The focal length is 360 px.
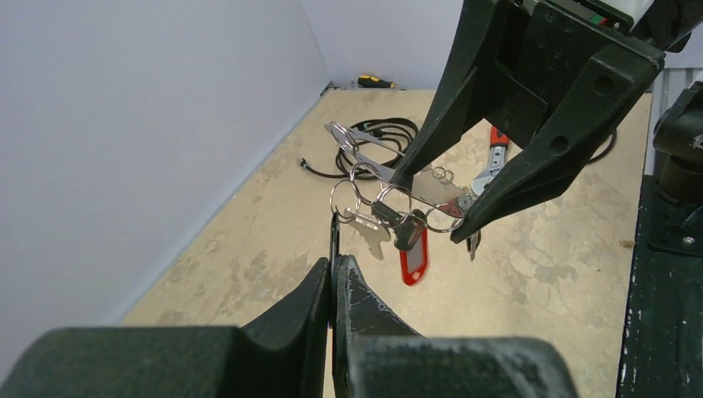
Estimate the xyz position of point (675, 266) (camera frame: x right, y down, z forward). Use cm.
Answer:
(36.6, 7.4, 40.5)

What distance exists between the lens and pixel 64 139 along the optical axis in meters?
0.55

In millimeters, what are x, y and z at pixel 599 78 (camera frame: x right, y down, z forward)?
(103, -52, 149)

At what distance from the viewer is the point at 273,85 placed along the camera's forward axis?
2.852 ft

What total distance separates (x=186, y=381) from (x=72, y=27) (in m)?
0.71

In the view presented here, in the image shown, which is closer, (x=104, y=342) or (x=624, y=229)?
(x=104, y=342)

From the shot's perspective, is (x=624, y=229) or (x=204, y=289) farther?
(x=204, y=289)

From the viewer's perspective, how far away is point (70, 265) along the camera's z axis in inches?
23.01

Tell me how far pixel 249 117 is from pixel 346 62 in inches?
12.52

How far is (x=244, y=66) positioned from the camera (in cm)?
79.3

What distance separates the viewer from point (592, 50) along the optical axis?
0.16 meters

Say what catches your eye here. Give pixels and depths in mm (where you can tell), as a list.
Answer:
- black-headed key [409,228]: 196 mm
- silver key [365,222]
- red tag [413,257]: 212 mm

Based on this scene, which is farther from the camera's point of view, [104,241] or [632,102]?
[104,241]

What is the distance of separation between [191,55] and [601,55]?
727 millimetres

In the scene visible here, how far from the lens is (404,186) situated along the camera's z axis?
21.3 cm

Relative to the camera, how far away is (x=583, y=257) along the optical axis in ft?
1.47

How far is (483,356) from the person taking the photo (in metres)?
0.03

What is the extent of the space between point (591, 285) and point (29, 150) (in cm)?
79.0
